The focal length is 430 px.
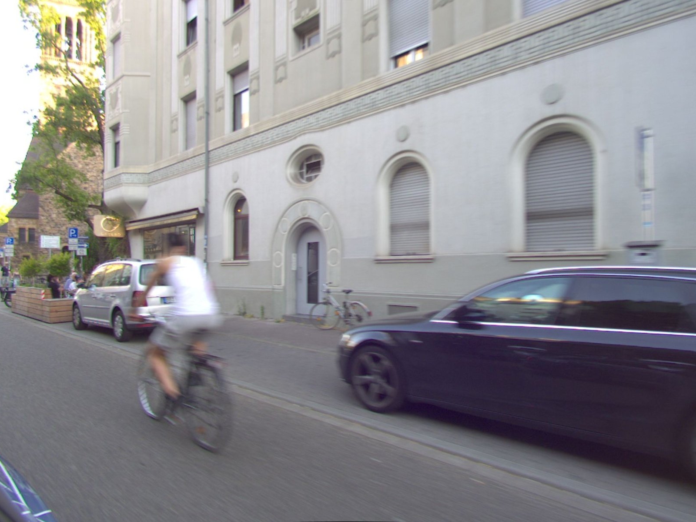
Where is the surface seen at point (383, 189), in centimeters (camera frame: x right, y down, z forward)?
(78, -151, 936)

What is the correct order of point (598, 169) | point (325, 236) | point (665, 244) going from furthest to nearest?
point (325, 236) → point (598, 169) → point (665, 244)

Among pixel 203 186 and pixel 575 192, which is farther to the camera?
pixel 203 186

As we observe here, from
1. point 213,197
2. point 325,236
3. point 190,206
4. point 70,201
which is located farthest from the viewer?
point 70,201

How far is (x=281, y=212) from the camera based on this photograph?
11.6m

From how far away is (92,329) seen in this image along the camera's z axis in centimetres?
1058

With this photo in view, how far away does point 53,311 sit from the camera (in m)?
11.9

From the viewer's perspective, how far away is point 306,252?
37.2 ft

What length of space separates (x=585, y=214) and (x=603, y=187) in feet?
1.70

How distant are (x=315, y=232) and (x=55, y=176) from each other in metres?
28.7

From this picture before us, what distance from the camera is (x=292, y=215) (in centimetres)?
1122

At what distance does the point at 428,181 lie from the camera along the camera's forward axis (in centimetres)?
877

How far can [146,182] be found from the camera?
17.3 meters

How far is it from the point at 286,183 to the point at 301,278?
2.47 m

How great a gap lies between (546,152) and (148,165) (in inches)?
597

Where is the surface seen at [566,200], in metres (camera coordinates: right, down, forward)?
(3.53, -0.96, 7.00)

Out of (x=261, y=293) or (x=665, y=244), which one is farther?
(x=261, y=293)

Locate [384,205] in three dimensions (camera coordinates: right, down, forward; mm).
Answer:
(784, -1152, 9334)

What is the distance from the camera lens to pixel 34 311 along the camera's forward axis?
1281cm

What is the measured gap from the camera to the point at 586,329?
445 cm

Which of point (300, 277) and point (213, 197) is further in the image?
point (213, 197)

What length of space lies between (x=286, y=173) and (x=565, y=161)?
6884mm

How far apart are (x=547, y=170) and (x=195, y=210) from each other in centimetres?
1125
